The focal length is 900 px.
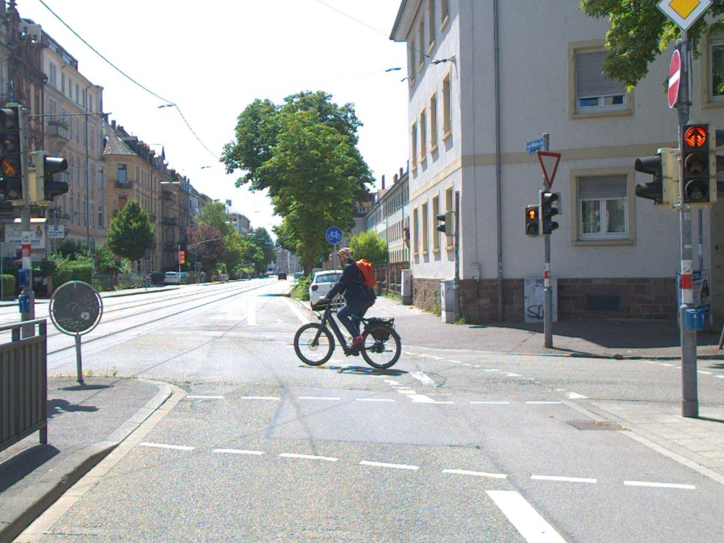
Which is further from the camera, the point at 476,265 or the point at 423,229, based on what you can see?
the point at 423,229

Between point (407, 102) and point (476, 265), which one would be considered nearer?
point (476, 265)

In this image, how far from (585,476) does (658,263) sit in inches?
626

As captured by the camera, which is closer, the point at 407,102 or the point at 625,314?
the point at 625,314

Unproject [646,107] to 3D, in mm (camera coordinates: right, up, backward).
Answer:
(6783, 3752, -21986)

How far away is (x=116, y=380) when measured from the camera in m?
11.8

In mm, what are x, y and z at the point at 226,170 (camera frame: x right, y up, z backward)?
(-9182, 6527, -60823)

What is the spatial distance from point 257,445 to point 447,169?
60.4ft

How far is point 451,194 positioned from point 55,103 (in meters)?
60.5

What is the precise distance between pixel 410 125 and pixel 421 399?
24.6m

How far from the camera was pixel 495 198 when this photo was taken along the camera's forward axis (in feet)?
76.5

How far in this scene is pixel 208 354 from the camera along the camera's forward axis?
16.5 metres

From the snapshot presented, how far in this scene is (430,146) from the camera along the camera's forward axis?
29.1 metres

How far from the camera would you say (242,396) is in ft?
36.3

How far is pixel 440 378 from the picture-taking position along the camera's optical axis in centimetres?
1334

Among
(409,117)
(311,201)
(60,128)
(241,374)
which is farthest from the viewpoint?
(60,128)

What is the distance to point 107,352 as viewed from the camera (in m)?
17.0

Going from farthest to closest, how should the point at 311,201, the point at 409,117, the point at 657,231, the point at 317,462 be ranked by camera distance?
the point at 311,201
the point at 409,117
the point at 657,231
the point at 317,462

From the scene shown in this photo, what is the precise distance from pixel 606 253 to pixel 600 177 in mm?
1806

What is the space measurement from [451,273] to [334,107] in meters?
40.9

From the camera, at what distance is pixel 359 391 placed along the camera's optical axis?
38.5 ft

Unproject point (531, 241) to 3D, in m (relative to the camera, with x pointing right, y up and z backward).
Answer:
(4.26, 0.73, -23.03)

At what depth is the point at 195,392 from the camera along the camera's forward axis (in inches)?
445
